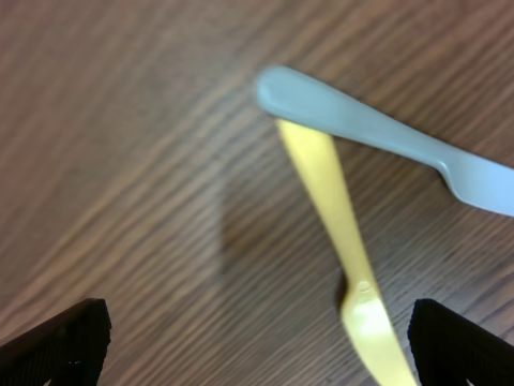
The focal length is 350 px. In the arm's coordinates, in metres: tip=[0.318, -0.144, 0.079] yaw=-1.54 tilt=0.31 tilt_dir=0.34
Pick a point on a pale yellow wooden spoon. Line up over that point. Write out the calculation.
Pale yellow wooden spoon: at (311, 146)
Going straight down, the gripper lands at: (270, 235)
Offset right in the image ≈ 0.019 m
Offset up in the image ≈ 0.046 m
Image right, in the arm's axes = (cos(yaw), sin(yaw)) = (cos(-1.54), sin(-1.54)) = (0.031, -1.000)
Image up, in the arm's axes = (-sin(yaw), cos(yaw)) = (1.000, 0.031)
Move = offset right · image right + offset up · image up = 0.019 · (0.031, -1.000) + 0.046 · (1.000, 0.031) = (0.047, -0.018) m
Goal = tip + move = (0.318, -0.144) + (0.047, -0.018) = (0.365, -0.162) m
Length of the move = √(0.047² + (-0.018)²) = 0.050 m
Lined up before moving (within 0.02 m)? 0.050 ≥ 0.02, so no
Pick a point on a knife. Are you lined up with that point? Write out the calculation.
Knife: at (494, 187)
Going straight down, the gripper lands at: (270, 235)
Offset right in the image ≈ 0.107 m
Offset up in the image ≈ 0.028 m
Image right, in the arm's axes = (cos(yaw), sin(yaw)) = (cos(-1.54), sin(-1.54)) = (0.031, -1.000)
Image up, in the arm's axes = (-sin(yaw), cos(yaw)) = (1.000, 0.031)
Move = offset right · image right + offset up · image up = 0.107 · (0.031, -1.000) + 0.028 · (1.000, 0.031) = (0.031, -0.106) m
Goal = tip + move = (0.318, -0.144) + (0.031, -0.106) = (0.349, -0.250) m
Length of the move = √(0.031² + (-0.106)²) = 0.110 m
Lined up (within 0.02 m)? 0.110 ≥ 0.02, so no
